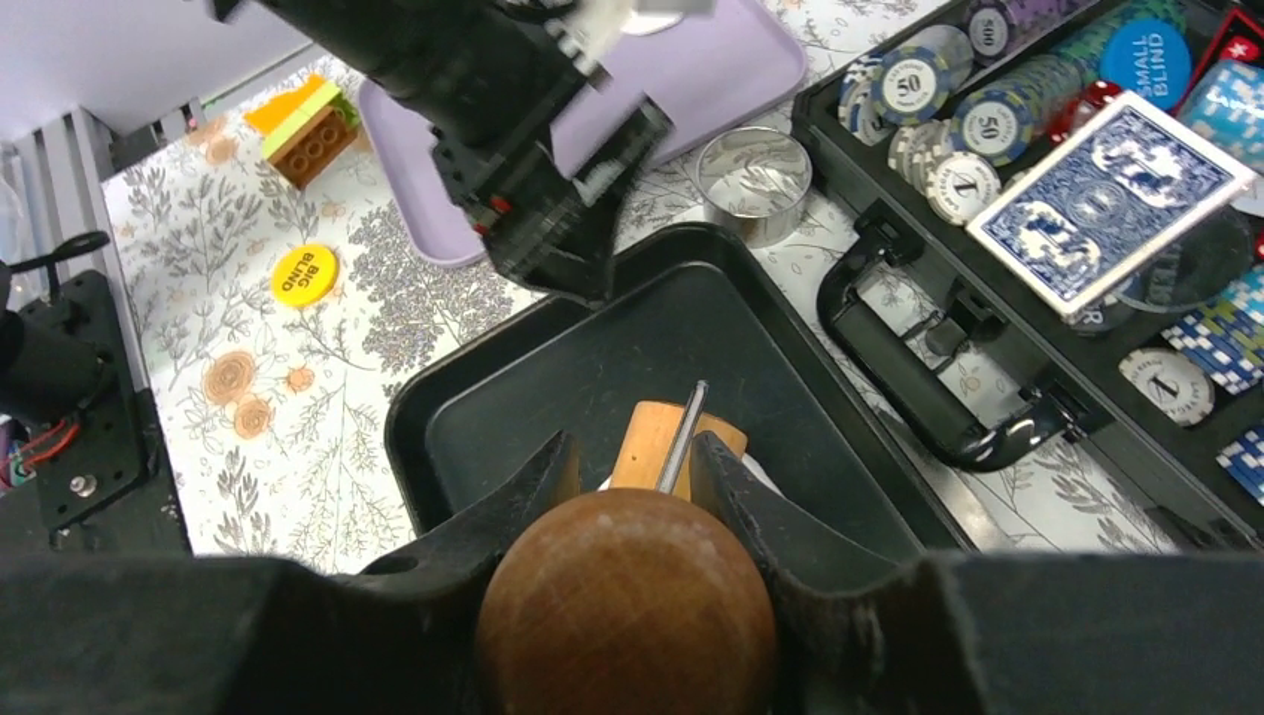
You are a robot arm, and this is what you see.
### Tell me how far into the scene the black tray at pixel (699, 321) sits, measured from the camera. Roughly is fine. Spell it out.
Forty centimetres.

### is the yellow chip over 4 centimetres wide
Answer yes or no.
Yes.

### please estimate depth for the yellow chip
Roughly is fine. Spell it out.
Forty-six centimetres.

